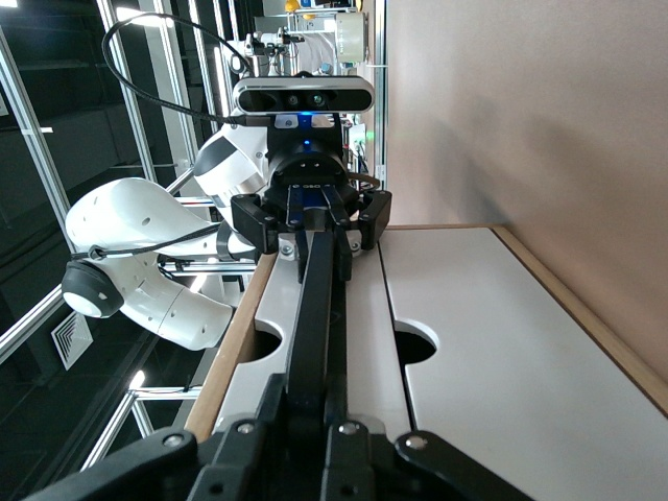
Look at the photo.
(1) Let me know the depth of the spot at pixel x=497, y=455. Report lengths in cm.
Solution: Its depth is about 13.7 centimetres.
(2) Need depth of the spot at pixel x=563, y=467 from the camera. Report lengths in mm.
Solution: Close to 131 millimetres.
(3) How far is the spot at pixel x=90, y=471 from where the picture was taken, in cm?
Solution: The depth is 9.9 centimetres.
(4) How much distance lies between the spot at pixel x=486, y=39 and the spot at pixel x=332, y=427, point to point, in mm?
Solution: Roughly 381 millimetres in a straight line.
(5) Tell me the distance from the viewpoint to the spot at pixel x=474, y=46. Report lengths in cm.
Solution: Around 40.9 centimetres.
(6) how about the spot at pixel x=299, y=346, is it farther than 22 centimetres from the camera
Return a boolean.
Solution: False
